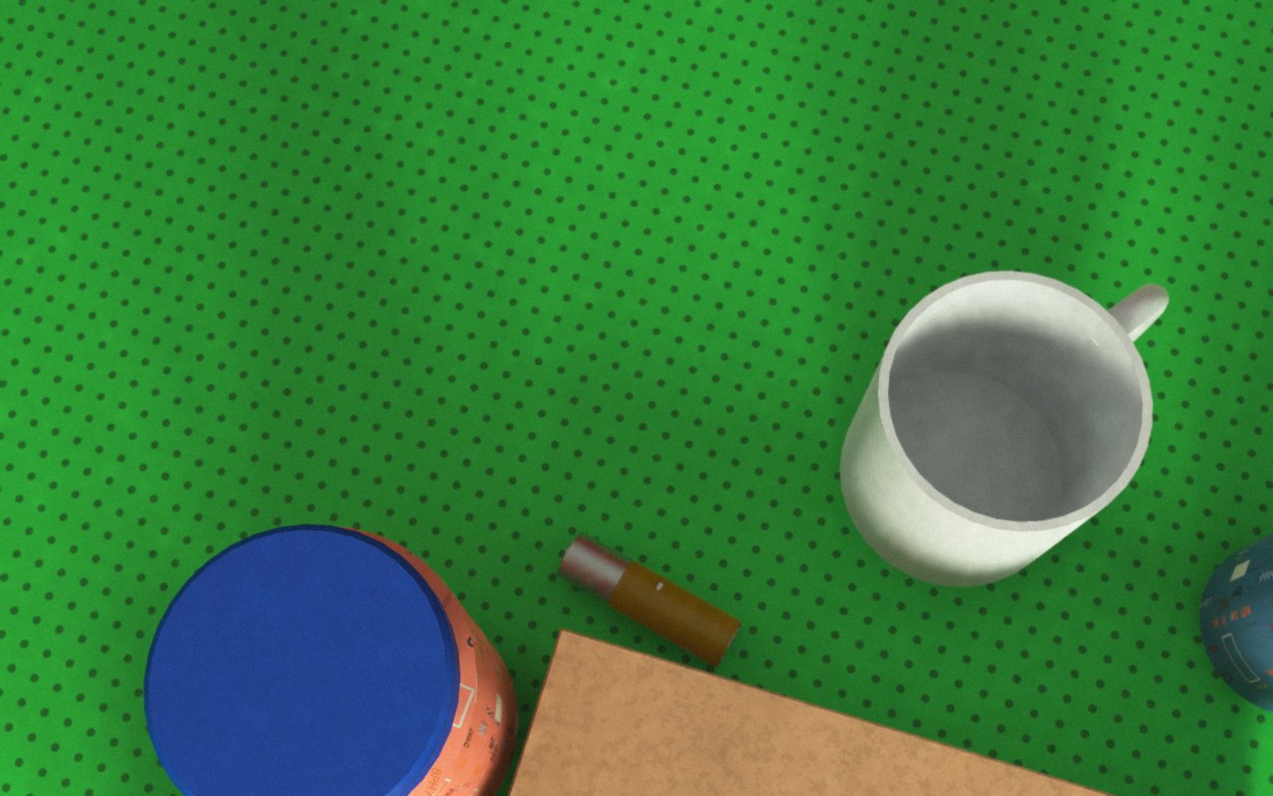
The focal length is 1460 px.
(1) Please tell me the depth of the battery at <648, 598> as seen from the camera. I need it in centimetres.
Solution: 50
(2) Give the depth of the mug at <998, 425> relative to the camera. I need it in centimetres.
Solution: 54
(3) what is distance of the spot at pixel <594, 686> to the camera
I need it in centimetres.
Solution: 45
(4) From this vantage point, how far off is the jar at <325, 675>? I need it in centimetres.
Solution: 37
